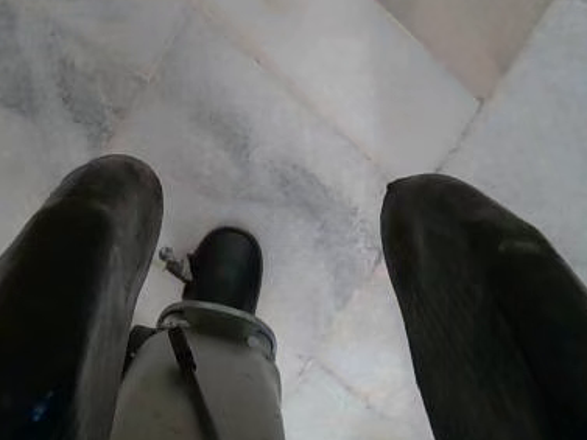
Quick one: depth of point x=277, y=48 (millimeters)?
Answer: It's 619 millimeters away.
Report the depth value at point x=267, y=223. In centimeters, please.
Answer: Close to 63.5 centimeters.
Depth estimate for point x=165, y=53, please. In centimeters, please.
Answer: It's 61.2 centimeters away.
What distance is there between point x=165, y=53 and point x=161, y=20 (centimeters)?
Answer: I'd say 3.4 centimeters.
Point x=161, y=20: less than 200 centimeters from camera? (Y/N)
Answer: Y
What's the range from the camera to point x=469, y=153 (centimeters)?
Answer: Depth: 64.2 centimeters.
